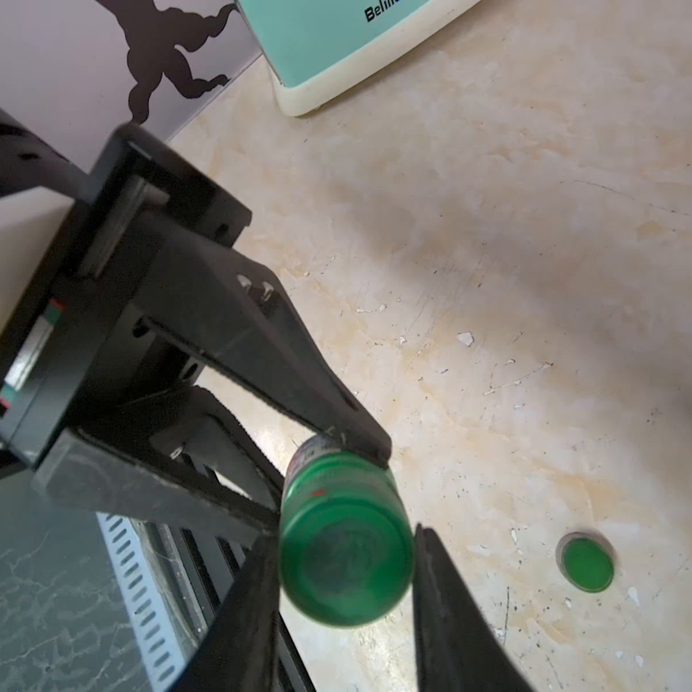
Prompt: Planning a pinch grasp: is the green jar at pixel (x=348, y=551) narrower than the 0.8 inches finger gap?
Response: no

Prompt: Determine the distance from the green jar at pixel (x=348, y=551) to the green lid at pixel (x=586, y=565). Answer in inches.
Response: Roughly 10.3 inches in a straight line.

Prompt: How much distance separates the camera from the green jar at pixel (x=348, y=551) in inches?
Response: I'd estimate 3.6 inches.

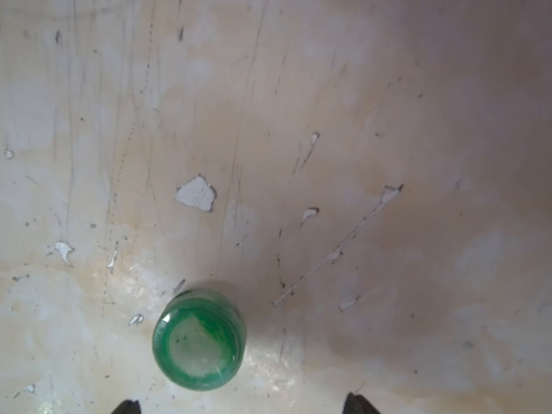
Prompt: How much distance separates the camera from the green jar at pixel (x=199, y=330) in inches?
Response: I'd estimate 4.1 inches.

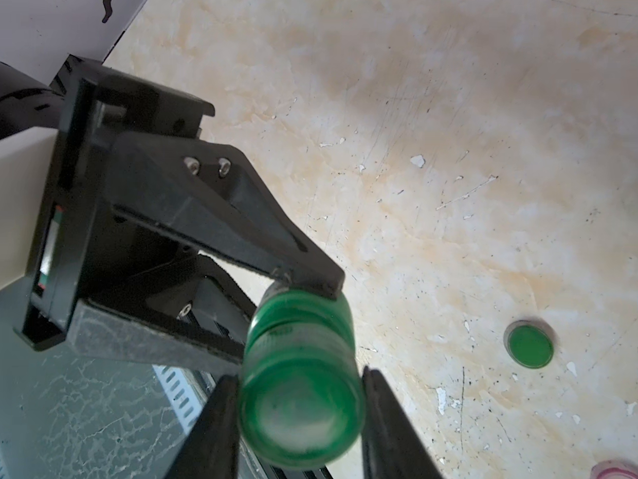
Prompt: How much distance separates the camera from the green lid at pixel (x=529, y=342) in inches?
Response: I'd estimate 11.0 inches.

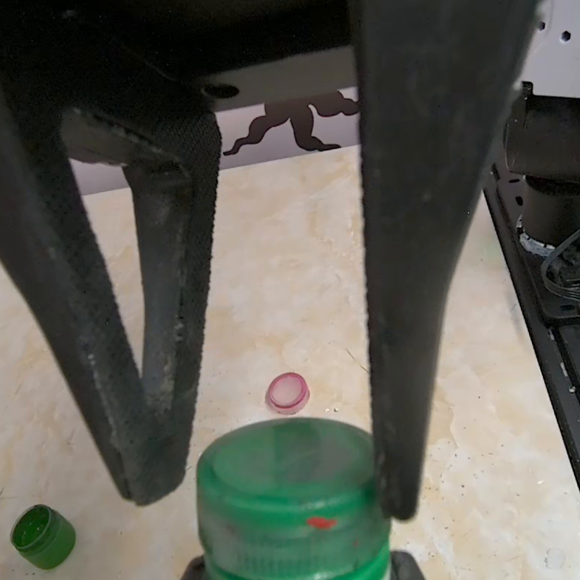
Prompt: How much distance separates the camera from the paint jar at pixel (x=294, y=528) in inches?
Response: I'd estimate 2.9 inches.

